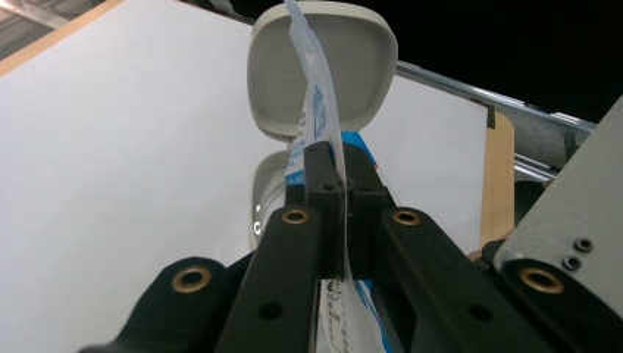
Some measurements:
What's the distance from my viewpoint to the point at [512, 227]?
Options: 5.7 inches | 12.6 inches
12.6 inches
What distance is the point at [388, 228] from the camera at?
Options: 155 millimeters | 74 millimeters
74 millimeters
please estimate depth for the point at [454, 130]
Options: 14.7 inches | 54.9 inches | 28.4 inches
14.7 inches
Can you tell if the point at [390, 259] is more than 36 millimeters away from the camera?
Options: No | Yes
Yes
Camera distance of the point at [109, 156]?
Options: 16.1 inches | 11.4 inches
11.4 inches
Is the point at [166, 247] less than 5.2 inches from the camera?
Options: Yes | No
No
